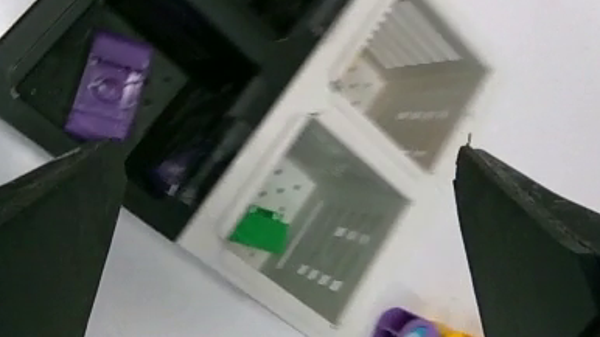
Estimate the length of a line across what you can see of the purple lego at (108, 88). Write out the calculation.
Actual size ≈ 3.2 cm
Endpoints: (82, 80), (138, 98)
Apparent size = √((138 − 82)² + (98 − 80)²) = 59 px
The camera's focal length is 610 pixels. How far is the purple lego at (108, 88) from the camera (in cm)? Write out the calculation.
Distance from the camera = focal length × actual size / apparent size = 610 × 3.2 / 59 = 33.1 cm
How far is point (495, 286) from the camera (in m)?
0.12
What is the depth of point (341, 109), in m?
0.30
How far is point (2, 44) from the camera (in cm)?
23.2
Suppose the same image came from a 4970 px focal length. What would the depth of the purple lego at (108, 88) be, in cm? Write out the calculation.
Distance from the camera = focal length × actual size / apparent size = 4970 × 3.2 / 59 = 269.6 cm
